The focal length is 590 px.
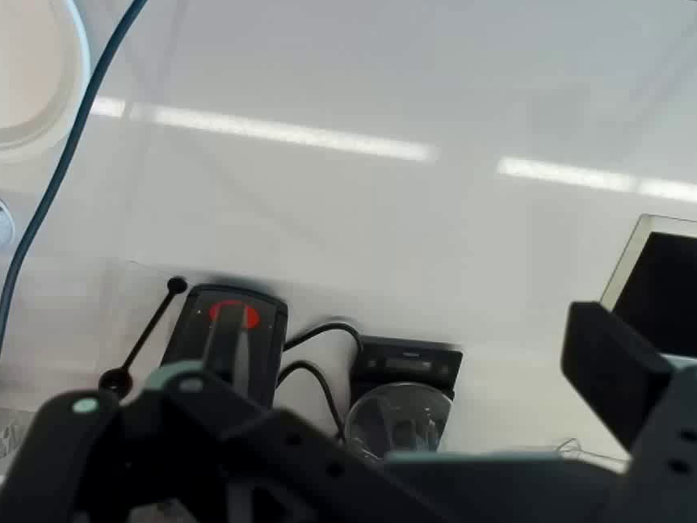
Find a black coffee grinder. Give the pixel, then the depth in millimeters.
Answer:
(195, 306), 615 millimeters

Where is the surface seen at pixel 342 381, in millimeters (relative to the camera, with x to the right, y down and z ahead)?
(-9, 150, 747)

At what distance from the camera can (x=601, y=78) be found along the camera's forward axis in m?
0.580

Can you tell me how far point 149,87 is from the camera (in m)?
0.553

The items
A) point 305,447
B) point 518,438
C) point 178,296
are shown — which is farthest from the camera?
point 518,438

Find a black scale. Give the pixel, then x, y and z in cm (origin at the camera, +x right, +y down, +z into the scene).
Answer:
(409, 362), at (7.3, 12.2, 72.5)

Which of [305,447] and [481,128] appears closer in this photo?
[305,447]

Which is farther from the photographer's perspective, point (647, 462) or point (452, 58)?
point (452, 58)

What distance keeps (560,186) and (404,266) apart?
0.591 feet

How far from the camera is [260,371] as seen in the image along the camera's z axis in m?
0.562

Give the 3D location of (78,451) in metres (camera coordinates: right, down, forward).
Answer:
(-0.043, 0.031, 0.092)

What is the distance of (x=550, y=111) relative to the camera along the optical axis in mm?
591

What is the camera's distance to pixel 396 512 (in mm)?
75

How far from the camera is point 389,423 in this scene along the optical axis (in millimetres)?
691

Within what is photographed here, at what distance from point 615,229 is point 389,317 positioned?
0.259 m

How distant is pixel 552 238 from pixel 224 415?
0.611m

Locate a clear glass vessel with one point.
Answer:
(395,413)

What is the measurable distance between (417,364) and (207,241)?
0.291m

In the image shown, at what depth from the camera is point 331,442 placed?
9.2cm

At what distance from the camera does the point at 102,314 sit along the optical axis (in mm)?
678
